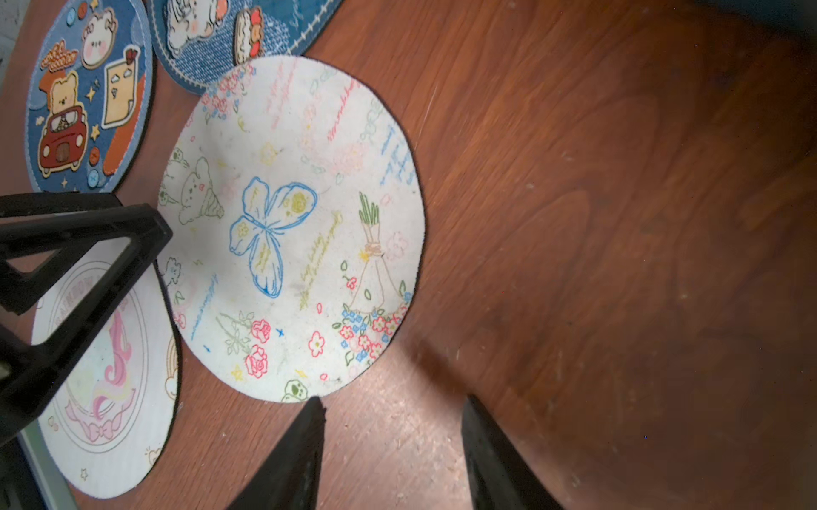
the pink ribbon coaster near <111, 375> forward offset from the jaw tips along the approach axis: 3.0 inches.
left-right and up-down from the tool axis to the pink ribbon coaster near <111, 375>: Left 7.7 inches, down 2.8 inches.
